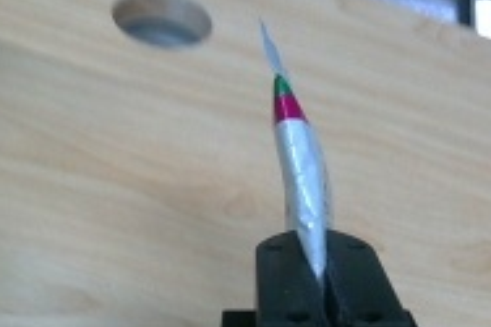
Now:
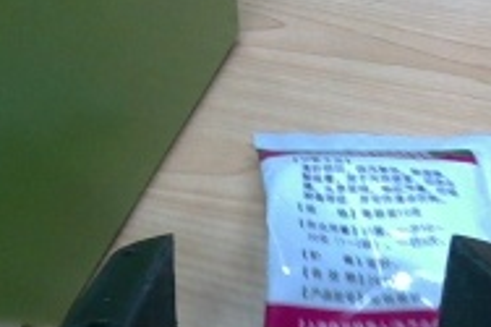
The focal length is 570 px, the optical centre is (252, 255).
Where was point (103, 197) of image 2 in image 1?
out of view
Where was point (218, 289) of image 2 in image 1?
out of view
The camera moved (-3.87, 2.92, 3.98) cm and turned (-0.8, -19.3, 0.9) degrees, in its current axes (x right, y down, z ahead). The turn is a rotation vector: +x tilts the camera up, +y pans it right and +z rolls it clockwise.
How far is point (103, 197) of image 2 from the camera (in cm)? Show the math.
Same point in image 1: out of view, so can't triangulate
Estimated depth ≈ 14.3 cm
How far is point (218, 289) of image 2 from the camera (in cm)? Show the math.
Same point in image 1: out of view, so can't triangulate
Estimated depth ≈ 14.4 cm
